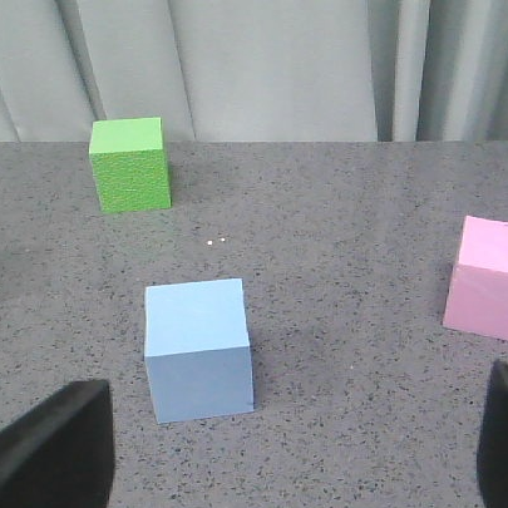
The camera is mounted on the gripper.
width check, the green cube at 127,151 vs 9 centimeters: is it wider no
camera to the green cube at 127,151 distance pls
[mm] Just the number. 519
